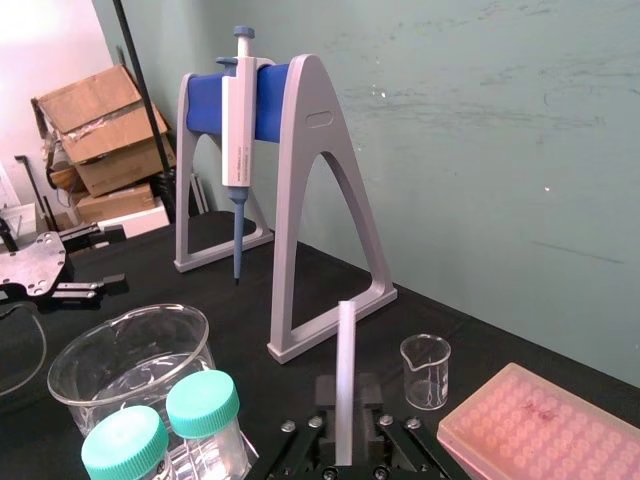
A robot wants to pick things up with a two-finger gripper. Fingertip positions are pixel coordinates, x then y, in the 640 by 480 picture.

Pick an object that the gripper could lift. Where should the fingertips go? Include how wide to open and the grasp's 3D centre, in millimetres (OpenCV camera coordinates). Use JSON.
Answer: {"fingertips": [[388, 375], [464, 379]], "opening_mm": 60, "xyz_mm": [84, 108, 325]}

